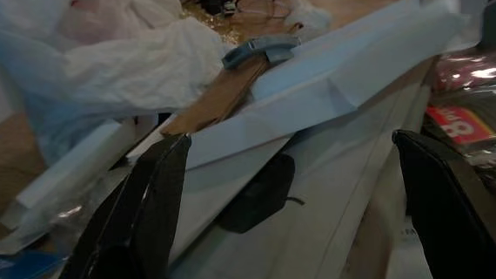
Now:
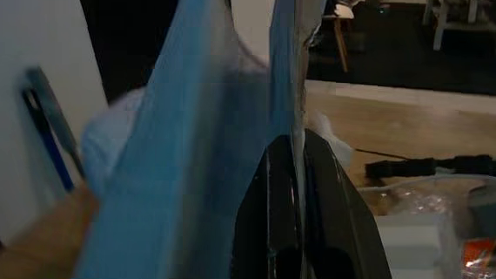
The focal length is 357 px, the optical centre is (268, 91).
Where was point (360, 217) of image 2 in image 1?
on the gripper
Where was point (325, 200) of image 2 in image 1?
on the gripper
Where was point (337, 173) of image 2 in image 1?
on the gripper
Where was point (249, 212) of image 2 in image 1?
on the gripper
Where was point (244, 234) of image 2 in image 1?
on the gripper
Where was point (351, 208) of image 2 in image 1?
on the gripper
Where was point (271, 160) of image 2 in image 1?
on the gripper
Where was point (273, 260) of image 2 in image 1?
on the gripper
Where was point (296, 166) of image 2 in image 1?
on the gripper
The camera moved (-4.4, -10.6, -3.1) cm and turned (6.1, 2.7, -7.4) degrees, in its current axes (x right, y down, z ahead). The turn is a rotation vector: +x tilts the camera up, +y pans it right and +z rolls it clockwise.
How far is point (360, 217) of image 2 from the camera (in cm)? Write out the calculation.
Same point in image 1: it moves with the camera, so can't triangulate
Depth by eye ≈ 7.2 cm
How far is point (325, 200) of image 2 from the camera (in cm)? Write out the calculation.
Same point in image 1: it moves with the camera, so can't triangulate
Depth by eye ≈ 7.4 cm
